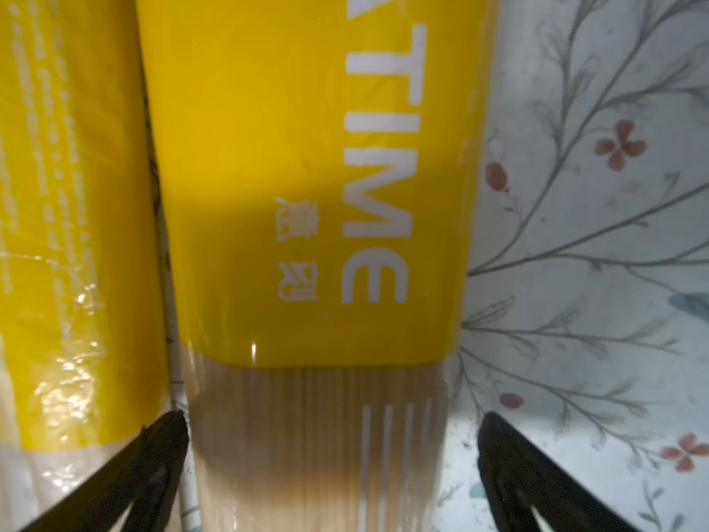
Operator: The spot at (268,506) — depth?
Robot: around 86 mm
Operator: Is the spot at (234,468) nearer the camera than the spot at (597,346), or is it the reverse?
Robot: the spot at (234,468)
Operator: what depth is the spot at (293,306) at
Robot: around 69 mm
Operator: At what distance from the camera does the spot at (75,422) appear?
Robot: around 80 mm
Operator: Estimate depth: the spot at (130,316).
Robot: around 81 mm
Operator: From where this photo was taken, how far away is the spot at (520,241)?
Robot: around 94 mm
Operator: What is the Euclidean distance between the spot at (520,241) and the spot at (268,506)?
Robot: around 104 mm
